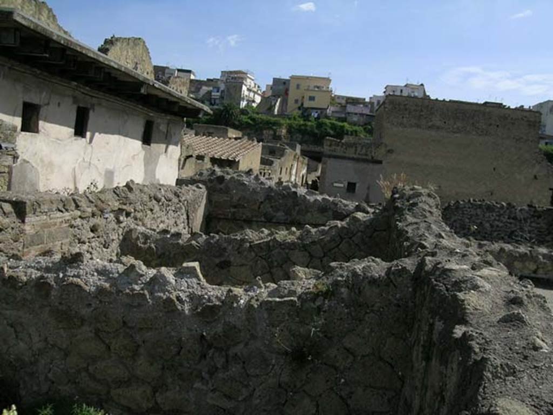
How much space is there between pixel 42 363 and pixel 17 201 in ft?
6.37

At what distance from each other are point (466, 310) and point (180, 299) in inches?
68.8

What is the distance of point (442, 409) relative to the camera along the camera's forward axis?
2.49 m

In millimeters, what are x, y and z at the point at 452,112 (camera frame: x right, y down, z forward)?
(8747, -4728, 29406)

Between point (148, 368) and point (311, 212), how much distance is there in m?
7.08

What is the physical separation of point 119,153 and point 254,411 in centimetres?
659

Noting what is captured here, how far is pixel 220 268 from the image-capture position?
22.5 feet

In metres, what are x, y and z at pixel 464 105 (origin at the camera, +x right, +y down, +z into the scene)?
(9.36, -5.08, 29.58)

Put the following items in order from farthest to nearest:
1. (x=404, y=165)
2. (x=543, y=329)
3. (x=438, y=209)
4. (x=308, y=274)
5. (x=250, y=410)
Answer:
(x=404, y=165)
(x=438, y=209)
(x=308, y=274)
(x=250, y=410)
(x=543, y=329)

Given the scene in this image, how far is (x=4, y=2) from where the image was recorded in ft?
37.7

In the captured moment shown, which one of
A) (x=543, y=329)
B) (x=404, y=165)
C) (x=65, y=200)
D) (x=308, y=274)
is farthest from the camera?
(x=404, y=165)

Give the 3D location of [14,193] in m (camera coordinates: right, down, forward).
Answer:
(-2.49, -0.14, 5.64)

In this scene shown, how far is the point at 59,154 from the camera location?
757cm

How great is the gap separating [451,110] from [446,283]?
27821mm

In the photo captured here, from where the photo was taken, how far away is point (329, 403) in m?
3.56

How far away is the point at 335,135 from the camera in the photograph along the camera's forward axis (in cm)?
6450

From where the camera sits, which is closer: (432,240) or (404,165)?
(432,240)

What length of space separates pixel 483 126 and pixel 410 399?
93.9 ft

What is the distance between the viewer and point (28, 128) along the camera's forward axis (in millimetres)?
6980

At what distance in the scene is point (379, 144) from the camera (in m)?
29.0

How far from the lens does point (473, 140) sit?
97.3 ft

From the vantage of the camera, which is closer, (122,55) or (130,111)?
(130,111)

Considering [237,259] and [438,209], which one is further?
[438,209]
